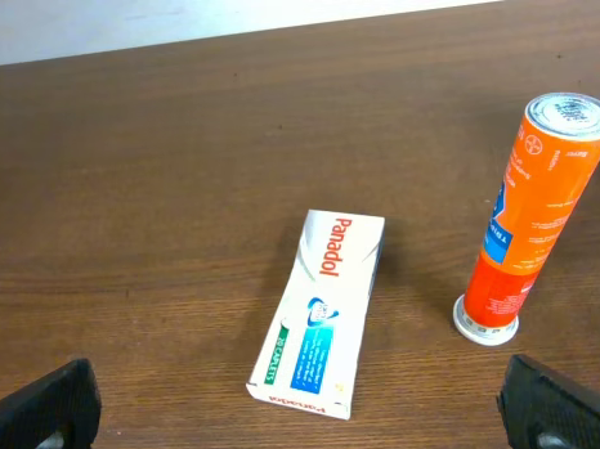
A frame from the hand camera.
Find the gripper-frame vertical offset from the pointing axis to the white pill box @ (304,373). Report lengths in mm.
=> Move 79 millimeters down.
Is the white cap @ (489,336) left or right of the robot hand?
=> For the white cap @ (489,336), it's right.
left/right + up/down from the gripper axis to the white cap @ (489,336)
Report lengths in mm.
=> Shift 102 millimeters right and 78 millimeters down.
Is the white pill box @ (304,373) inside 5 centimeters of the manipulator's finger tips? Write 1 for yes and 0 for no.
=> 0
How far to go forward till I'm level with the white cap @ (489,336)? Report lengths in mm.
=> 108 millimeters from the fingertips.
